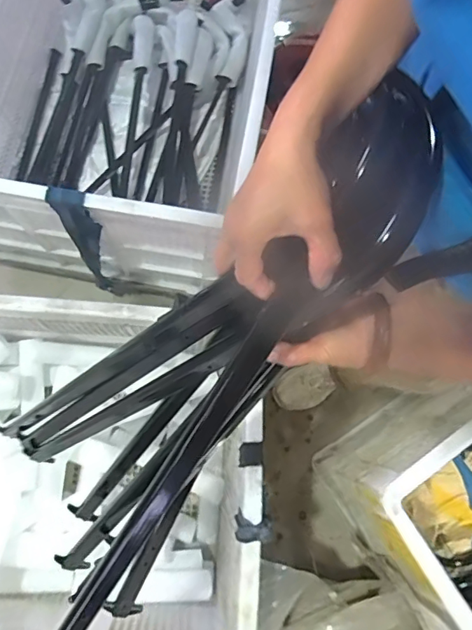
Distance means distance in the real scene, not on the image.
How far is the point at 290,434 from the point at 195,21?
3.915 ft

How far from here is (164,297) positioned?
133.8 cm

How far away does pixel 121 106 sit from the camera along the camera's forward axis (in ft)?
4.540

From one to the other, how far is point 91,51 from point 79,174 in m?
0.386

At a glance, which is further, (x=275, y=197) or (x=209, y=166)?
(x=209, y=166)

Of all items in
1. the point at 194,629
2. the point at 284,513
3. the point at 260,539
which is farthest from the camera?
the point at 284,513

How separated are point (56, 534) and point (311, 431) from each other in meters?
0.650

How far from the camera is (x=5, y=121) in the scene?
1220 millimetres

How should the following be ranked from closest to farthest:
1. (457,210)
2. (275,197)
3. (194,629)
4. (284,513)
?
1. (275,197)
2. (457,210)
3. (194,629)
4. (284,513)

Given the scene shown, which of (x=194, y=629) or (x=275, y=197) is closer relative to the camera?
(x=275, y=197)

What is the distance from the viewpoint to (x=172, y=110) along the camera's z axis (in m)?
1.308

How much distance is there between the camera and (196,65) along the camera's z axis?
1.264m

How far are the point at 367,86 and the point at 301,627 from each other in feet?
2.932

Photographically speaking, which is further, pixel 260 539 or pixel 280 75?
pixel 280 75

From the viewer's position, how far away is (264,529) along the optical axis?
2.549 ft

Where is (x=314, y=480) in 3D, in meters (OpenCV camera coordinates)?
(0.190, 0.400, 1.325)

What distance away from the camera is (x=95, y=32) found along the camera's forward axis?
130.5 cm

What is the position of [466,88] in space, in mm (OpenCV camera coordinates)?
(155, -154, 319)

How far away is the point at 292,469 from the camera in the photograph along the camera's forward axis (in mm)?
1325

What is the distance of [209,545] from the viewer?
4.036 feet

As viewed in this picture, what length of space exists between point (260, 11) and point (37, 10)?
2.257 feet

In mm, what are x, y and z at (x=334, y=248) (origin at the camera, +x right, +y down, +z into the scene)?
(72, -51, 358)

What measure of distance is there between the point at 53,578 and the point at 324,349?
940 mm
